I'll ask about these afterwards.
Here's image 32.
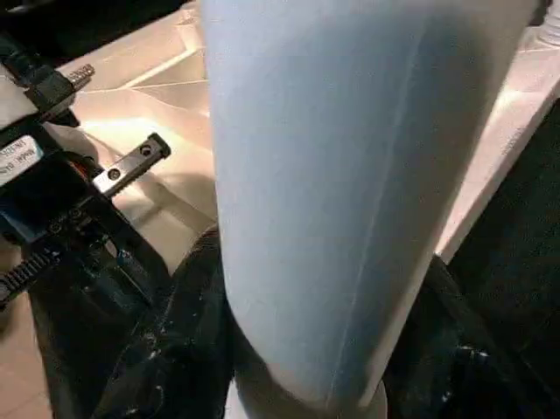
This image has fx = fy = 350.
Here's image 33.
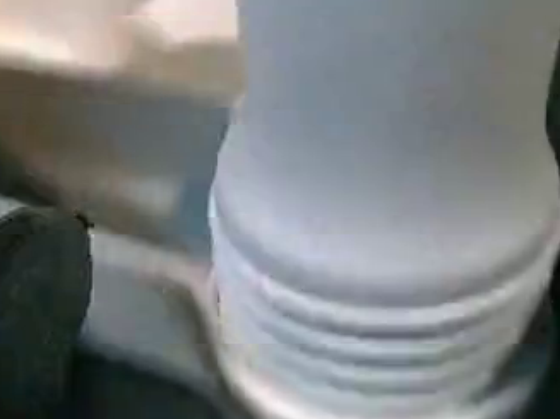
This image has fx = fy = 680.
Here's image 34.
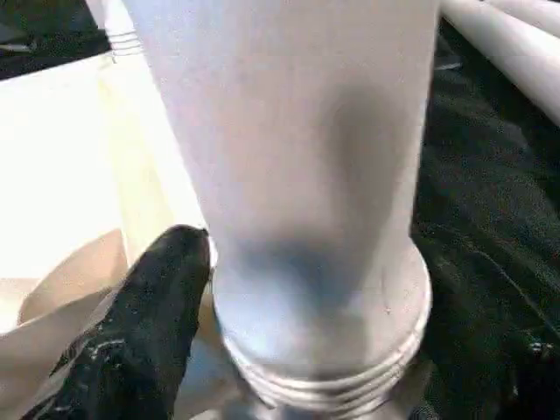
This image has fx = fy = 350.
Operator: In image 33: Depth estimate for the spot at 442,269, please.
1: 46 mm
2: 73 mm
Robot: 2
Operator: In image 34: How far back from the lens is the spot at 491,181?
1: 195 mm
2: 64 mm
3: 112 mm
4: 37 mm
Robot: 1
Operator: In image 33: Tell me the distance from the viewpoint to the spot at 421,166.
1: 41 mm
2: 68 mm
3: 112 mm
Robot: 2
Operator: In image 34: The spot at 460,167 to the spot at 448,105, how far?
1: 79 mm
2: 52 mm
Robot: 1
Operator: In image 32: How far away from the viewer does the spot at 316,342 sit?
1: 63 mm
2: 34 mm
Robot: 1
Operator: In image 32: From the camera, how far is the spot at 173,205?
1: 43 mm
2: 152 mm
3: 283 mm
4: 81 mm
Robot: 3
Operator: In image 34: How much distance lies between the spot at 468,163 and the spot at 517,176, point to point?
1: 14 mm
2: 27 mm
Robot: 2
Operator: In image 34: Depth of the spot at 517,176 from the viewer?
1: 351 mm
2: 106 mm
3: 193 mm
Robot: 3
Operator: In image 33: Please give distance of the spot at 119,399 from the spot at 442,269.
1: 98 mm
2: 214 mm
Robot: 1
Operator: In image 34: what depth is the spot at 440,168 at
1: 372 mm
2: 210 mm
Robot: 2
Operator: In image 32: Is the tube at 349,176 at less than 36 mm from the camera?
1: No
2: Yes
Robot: 1
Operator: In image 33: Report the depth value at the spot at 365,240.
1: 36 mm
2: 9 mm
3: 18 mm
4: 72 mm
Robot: 4
